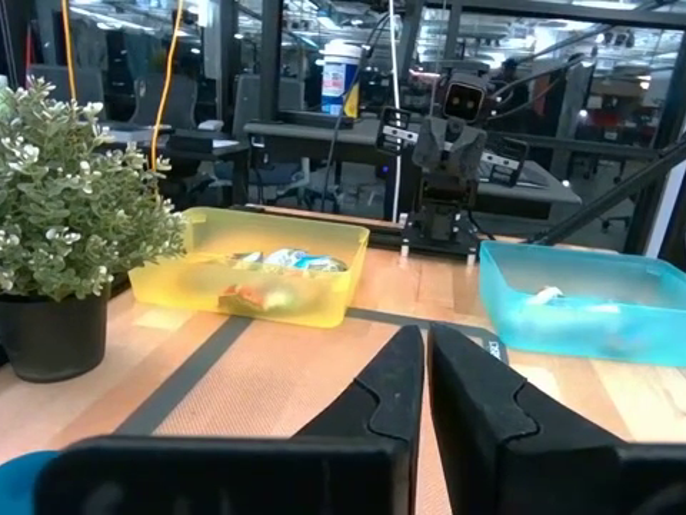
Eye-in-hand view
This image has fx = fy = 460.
What's the depth to pixel x=106, y=428? Reply in plain English. -> It's about 33 centimetres away.
Of pixel x=155, y=203 and pixel x=418, y=398, which has the smaller depth? Reply in plain English. -> Pixel x=418, y=398.
Guess how far pixel x=309, y=132 is from the lens. Reply in plain English. -> Maybe 104 centimetres.
Distance of pixel x=572, y=82 from the lens? Reply in plain English. -> Roughly 291 centimetres from the viewpoint.
Is the distance from the camera to pixel x=633, y=96 smaller than the distance from the camera to pixel x=102, y=212? Write 1 for yes and 0 for no. -> 0
